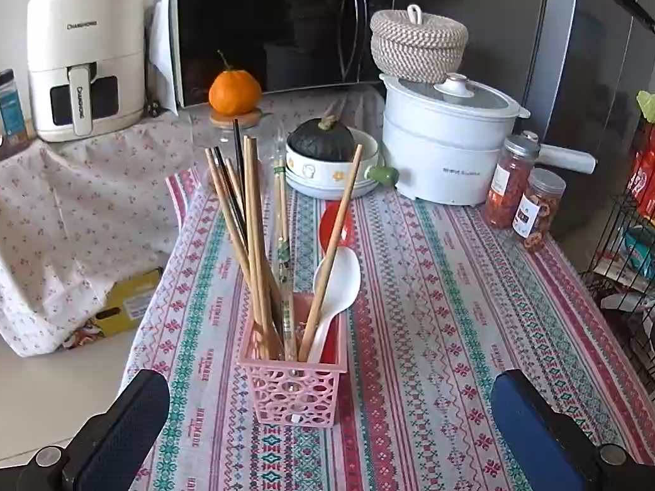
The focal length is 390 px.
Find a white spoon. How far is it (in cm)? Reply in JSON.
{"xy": [345, 273], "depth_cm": 29.5}
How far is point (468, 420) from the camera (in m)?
0.335
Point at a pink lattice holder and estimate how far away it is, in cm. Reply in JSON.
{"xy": [289, 392], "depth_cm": 29.1}
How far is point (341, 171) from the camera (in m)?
0.573
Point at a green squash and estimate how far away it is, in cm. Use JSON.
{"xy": [324, 139], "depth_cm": 57.7}
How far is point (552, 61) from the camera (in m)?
0.610
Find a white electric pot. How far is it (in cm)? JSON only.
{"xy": [443, 134], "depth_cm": 53.8}
